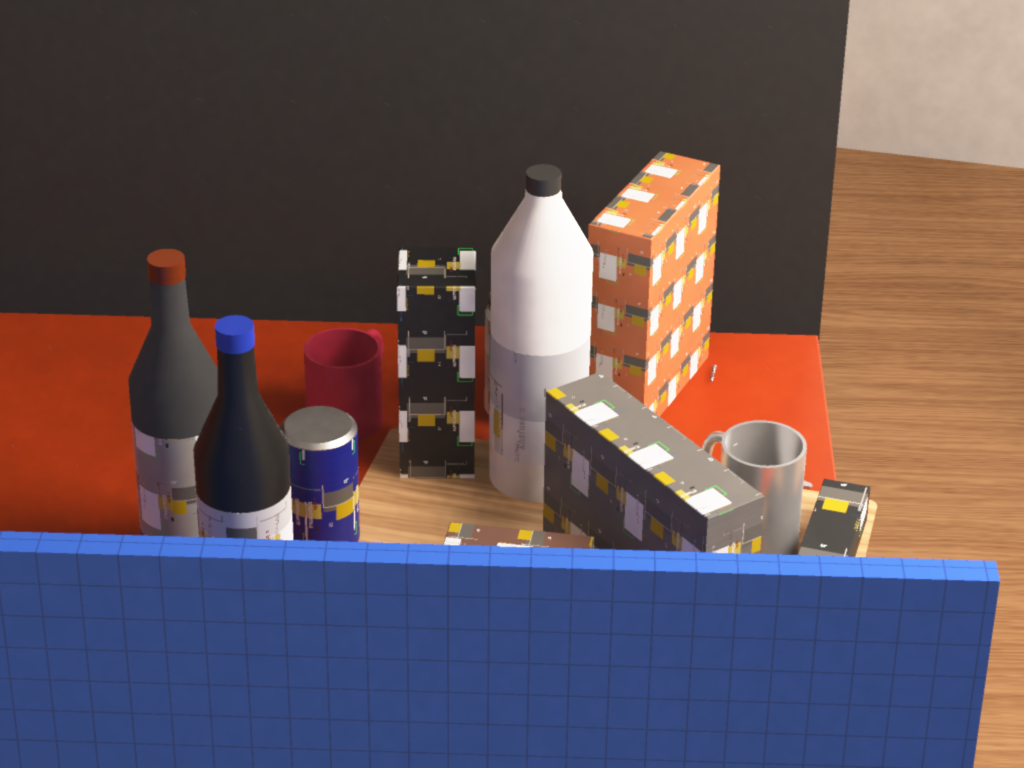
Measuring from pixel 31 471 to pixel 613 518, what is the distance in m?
0.557

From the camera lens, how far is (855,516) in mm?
2206

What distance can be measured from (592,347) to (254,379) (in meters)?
0.462

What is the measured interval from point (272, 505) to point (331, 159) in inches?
23.88

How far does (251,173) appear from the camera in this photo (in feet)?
8.340

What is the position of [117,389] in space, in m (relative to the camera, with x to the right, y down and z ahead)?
(-0.379, 0.005, 2.435)

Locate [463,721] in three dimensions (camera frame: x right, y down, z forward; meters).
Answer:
(-0.030, 0.208, 1.566)

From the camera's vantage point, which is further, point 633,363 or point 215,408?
point 633,363

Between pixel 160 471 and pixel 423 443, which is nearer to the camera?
pixel 160 471

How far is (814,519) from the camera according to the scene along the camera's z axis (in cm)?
220.1

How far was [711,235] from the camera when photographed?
2411 mm

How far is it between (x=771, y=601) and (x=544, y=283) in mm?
699

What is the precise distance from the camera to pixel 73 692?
1564 millimetres

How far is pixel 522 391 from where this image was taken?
7.292 ft

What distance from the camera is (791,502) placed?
2166 mm

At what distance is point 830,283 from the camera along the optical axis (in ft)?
14.395

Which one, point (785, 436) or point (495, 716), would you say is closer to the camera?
point (495, 716)

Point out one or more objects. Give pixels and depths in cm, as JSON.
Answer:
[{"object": "mug", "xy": [346, 374], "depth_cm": 232.5}, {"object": "bottle", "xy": [535, 328], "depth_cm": 218.5}]
